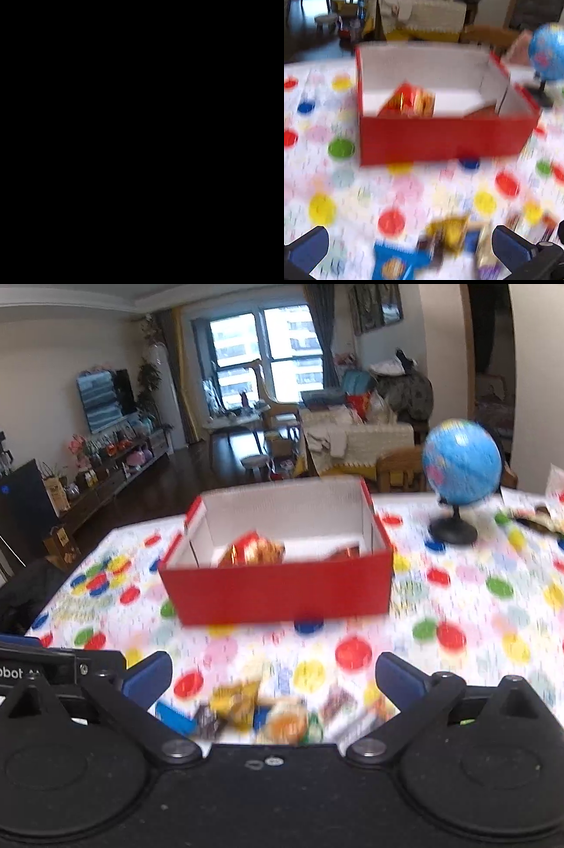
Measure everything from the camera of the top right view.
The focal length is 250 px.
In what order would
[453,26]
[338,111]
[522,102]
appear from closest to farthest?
1. [522,102]
2. [338,111]
3. [453,26]

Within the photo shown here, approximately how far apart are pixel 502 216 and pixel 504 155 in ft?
0.394

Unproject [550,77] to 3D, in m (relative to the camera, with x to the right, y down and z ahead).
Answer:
(0.295, -0.151, 0.535)

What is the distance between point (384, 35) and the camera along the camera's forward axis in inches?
76.67

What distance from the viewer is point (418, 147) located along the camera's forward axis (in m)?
0.368

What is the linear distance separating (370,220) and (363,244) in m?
0.036

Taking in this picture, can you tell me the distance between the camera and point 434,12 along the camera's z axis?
73.43 inches

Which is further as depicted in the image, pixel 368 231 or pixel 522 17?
pixel 522 17

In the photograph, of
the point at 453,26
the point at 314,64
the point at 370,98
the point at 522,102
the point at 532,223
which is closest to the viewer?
the point at 532,223

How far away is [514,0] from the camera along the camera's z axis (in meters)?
1.984

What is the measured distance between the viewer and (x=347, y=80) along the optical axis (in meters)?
0.548

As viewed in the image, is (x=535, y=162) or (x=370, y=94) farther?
(x=370, y=94)

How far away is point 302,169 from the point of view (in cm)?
35.9

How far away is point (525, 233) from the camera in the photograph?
1.107 feet

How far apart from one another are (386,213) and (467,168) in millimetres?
155

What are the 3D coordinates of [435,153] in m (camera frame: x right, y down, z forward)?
(0.018, 0.020, 0.389)

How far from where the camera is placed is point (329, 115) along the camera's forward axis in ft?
1.493

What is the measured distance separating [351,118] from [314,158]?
0.111m

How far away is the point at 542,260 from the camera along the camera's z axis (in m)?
0.078

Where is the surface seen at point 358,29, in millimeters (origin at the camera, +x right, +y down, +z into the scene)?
(-597, -1061, 2201)

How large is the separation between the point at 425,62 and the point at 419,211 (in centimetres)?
30.4

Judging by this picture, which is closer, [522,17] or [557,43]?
[557,43]

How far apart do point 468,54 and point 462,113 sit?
0.126 metres
